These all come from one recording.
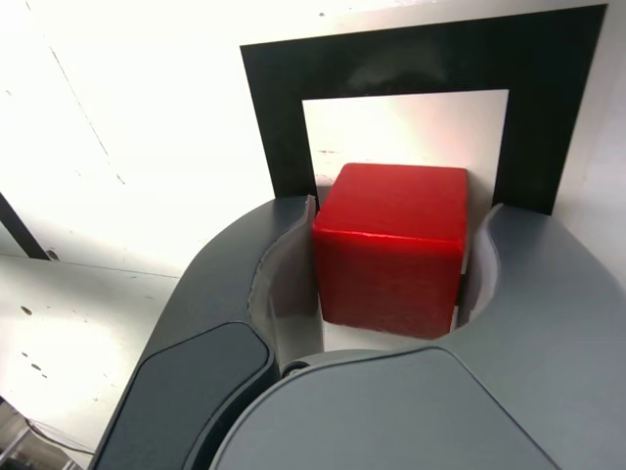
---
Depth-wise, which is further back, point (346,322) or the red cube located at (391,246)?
It would be point (346,322).
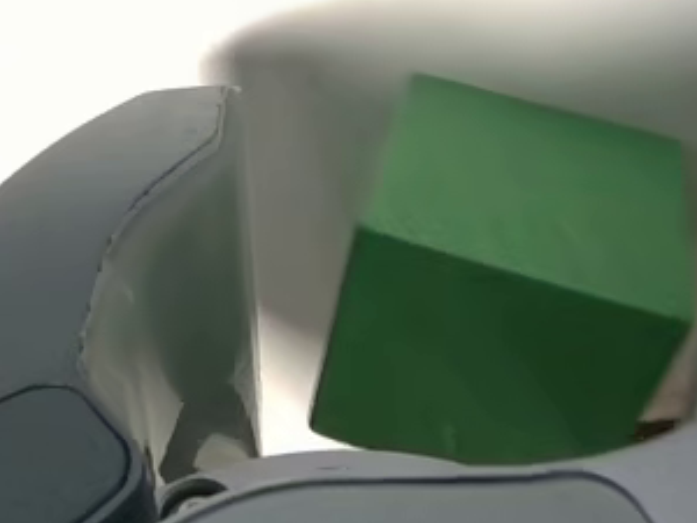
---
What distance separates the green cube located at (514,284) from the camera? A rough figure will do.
Its depth is about 11 cm.
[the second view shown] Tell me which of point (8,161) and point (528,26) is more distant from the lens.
Looks like point (8,161).
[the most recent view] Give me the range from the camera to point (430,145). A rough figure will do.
Its depth is about 12 cm.
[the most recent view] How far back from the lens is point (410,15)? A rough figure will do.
13 cm or so.
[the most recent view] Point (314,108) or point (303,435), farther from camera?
Point (303,435) is deeper.
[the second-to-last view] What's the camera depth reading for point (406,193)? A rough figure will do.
Roughly 11 cm from the viewpoint.
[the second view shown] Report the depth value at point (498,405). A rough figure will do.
12 cm, roughly.
